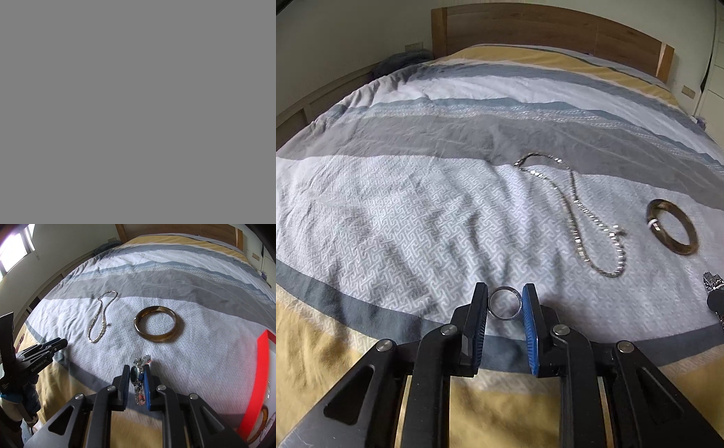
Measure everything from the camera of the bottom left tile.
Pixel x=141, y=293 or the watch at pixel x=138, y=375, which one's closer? watch at pixel x=138, y=375
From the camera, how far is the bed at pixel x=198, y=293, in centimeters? 19.1
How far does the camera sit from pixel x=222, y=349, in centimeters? 12.3
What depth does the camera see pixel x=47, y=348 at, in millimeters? 141
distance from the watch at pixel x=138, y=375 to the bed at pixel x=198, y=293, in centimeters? 21.6
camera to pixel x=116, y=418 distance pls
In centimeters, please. 10.5
